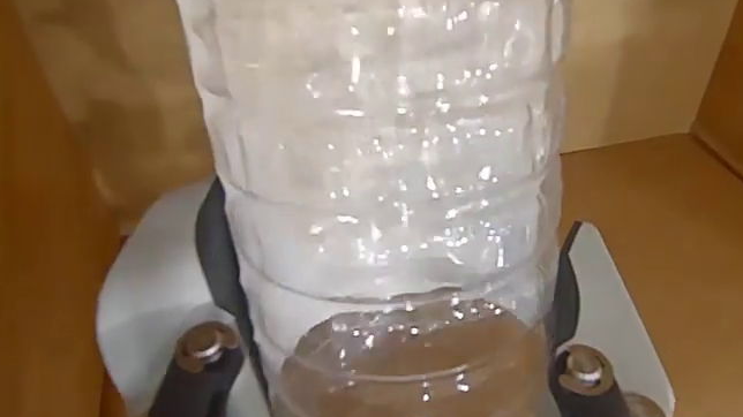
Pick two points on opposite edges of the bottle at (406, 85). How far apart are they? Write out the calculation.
Physical size: about 6.1 cm
Endpoints: (193, 68), (561, 98)
Size in the image = sqrt((561 - 193)^2 + (98 - 68)^2) = 369 px
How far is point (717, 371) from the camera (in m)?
0.188
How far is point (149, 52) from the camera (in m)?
0.191
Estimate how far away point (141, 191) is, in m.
0.230
